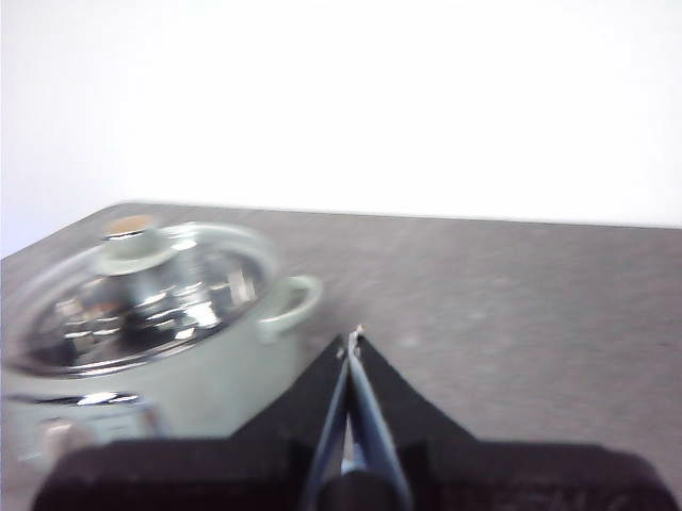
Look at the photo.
How far does the camera sit from the steamer near [161, 329]? Roughly is fine.
~42 centimetres
How far does the camera sit from point [146, 51]? Roughly is fine.
~85 centimetres
How far does the camera sit from point [124, 233]? Roughly is fine.
~39 centimetres
How far does the camera sit from point [304, 54]? Roughly is fine.
~76 centimetres
How far does the camera sit from point [475, 315]? Roughly is fine.
~56 centimetres
How far does the camera sit from point [290, 489]? Roughly is fine.
~6 centimetres
From this vantage point, how far off is point [481, 124]? Roughly is fine.
~71 centimetres
